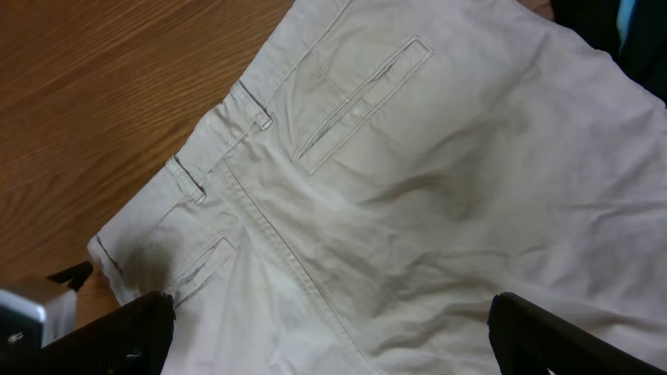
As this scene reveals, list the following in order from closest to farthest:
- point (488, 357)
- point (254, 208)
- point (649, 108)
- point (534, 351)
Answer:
point (534, 351), point (649, 108), point (488, 357), point (254, 208)

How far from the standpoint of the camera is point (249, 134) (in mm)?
318

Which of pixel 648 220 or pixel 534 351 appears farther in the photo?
pixel 648 220

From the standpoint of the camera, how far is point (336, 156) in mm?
295

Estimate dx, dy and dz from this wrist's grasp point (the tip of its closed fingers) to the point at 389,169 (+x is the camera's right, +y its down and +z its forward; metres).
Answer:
(0.049, -0.049, 0.188)

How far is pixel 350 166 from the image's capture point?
11.51 inches

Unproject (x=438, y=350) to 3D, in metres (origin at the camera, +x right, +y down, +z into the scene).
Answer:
(0.089, 0.135, 0.276)

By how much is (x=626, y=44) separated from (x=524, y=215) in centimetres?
12.8

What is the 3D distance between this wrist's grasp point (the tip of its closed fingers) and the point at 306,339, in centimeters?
25.1

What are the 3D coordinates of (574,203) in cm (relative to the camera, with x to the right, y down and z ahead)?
(17.3, 1.2, 23.7)

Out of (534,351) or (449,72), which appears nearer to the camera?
(534,351)

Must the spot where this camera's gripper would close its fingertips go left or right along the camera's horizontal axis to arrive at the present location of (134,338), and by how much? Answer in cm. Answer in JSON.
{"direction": "left", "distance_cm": 4.5}

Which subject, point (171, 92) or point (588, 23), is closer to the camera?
point (588, 23)

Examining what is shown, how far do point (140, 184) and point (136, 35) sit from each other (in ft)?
0.50

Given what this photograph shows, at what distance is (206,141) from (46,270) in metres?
0.29

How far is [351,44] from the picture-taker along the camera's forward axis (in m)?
0.28

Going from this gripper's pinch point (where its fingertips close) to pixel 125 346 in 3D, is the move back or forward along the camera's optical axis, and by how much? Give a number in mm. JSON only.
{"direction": "back", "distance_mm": 21}

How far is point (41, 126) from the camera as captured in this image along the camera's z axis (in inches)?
15.13

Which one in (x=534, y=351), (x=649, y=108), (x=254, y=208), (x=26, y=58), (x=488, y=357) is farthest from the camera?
(x=26, y=58)

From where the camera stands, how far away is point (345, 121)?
29.0 centimetres

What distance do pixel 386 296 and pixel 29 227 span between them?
1.454 ft

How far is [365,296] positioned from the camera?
29.6 centimetres

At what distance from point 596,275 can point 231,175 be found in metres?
0.31

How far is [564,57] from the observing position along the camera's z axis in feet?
0.78

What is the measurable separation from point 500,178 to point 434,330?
134 millimetres

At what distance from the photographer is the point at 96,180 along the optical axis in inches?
14.87

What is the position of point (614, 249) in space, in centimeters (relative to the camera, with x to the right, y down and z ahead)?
(19.6, 4.4, 23.2)
